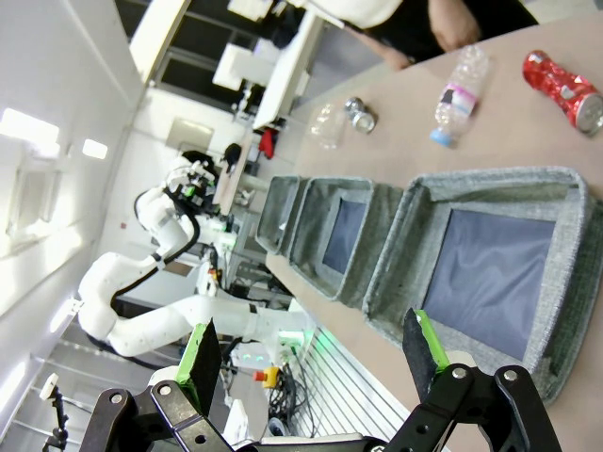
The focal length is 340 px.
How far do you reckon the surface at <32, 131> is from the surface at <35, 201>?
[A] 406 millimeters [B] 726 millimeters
B

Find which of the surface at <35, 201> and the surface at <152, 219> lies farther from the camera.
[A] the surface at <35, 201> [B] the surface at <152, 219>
A

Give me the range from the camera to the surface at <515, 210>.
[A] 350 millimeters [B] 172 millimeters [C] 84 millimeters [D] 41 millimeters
A

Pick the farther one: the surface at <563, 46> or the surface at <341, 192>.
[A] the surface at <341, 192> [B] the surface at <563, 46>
A

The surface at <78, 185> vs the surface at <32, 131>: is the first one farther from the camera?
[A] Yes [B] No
A

